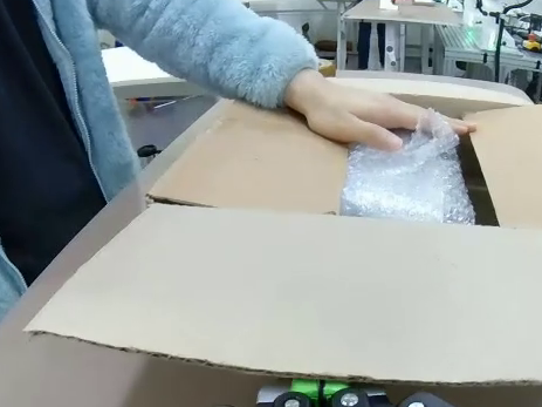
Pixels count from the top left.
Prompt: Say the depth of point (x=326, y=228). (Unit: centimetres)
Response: It's 22.3 centimetres away.

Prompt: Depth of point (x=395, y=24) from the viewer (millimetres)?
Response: The depth is 1908 millimetres.

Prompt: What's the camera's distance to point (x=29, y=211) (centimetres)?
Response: Roughly 43.6 centimetres.

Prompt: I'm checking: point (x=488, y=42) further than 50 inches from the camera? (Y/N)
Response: Y

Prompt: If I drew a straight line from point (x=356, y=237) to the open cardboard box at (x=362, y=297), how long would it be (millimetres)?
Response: Around 46 millimetres, point to point.

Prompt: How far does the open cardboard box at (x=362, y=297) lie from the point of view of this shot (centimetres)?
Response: About 17.2 centimetres from the camera.

